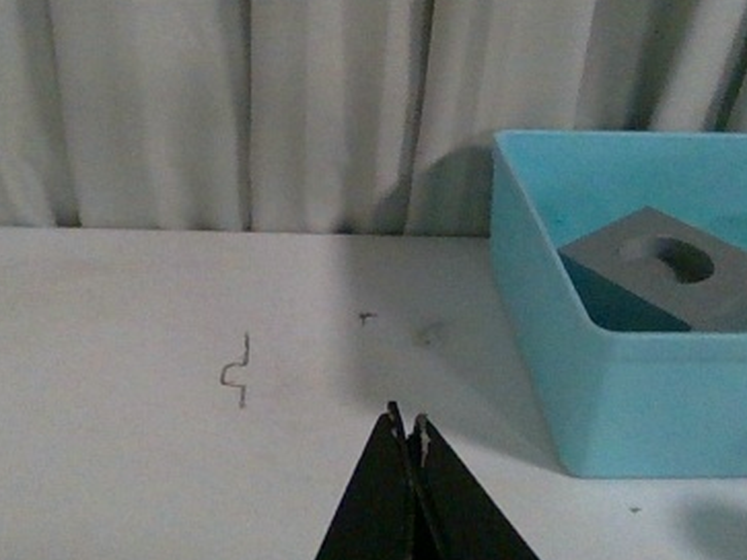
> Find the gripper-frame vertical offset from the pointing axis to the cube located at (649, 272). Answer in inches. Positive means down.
6.6
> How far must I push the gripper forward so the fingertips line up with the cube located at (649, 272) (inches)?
12.1
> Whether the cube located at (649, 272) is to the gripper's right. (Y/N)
Y
